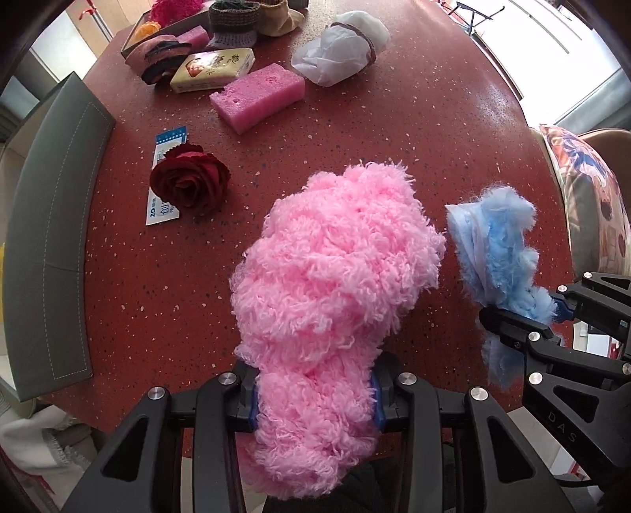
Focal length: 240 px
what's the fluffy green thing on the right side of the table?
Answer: it's light blue, not green
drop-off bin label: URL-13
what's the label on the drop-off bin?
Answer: the drop-off bin is labelled URL-13.
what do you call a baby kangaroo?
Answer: a joey
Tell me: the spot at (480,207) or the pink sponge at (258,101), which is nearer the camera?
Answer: the spot at (480,207)
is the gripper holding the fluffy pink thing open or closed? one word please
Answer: closed
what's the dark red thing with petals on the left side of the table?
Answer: it's an artificial-looking rose.
